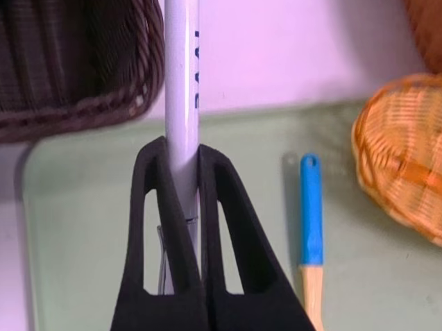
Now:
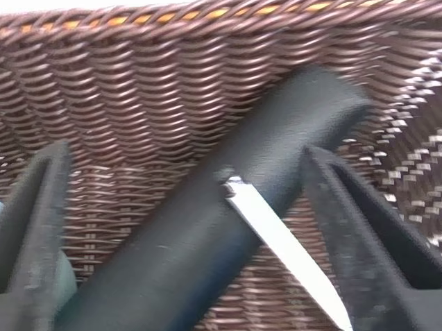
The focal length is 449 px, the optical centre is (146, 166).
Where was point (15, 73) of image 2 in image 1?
out of view
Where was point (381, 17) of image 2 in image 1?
out of view
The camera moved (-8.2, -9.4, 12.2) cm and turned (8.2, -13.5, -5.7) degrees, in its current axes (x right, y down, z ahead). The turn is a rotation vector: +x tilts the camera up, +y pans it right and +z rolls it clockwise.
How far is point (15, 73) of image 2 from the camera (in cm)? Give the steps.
Same point in image 1: out of view, so can't triangulate
Depth ≈ 21.4 cm
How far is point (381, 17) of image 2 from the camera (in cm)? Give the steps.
Same point in image 1: out of view, so can't triangulate
Depth ≈ 18.5 cm
